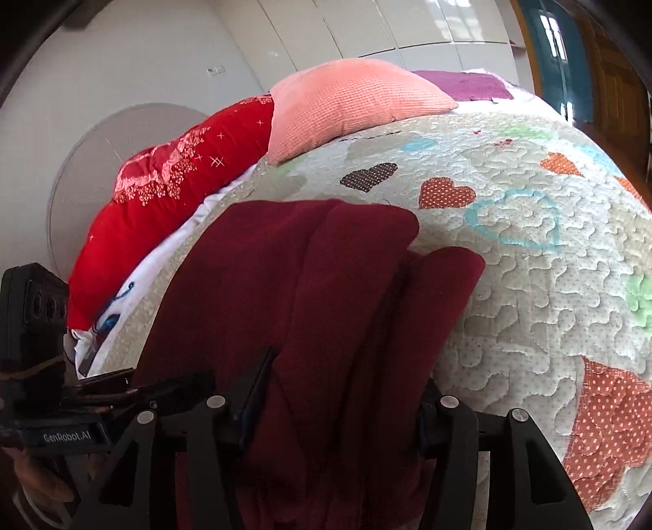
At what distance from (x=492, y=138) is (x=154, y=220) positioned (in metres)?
0.65

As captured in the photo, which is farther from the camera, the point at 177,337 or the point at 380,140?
the point at 380,140

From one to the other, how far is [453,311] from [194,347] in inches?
5.92

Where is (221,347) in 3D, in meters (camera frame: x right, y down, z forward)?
(-0.063, 0.034, 0.138)

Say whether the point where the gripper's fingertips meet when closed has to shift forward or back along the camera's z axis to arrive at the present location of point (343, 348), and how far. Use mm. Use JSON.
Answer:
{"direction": "back", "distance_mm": 23}

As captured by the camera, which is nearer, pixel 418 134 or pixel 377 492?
pixel 377 492

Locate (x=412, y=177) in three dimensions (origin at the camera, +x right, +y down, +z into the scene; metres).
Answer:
(0.099, -0.131, 0.259)

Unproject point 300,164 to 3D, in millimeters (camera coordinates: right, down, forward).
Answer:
(-50, -229, 415)

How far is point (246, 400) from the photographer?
0.258ft

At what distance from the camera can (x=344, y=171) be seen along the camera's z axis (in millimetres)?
334

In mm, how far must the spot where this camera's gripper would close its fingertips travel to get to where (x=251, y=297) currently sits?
60

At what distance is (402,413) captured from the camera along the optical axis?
0.09 meters

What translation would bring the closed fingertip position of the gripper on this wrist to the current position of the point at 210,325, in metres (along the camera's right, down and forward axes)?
(-0.076, -0.013, 0.019)

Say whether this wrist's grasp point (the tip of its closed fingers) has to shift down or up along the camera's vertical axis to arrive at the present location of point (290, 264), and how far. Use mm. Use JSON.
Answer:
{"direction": "up", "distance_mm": 52}

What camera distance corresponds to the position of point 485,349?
0.12 m

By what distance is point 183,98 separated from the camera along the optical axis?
3.729 ft

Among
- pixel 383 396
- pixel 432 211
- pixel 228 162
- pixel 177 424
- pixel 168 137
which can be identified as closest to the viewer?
pixel 177 424

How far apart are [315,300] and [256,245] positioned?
0.08m

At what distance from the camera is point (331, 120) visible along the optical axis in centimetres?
40.9

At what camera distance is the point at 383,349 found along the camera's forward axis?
10.8 centimetres

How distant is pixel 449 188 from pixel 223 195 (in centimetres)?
48.7

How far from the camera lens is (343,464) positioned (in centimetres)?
8.8

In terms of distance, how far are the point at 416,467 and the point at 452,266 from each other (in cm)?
9.7

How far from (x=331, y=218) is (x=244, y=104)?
2.348ft

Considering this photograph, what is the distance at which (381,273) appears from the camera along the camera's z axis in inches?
4.77

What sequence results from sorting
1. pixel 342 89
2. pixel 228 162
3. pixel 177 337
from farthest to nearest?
pixel 228 162 > pixel 342 89 > pixel 177 337
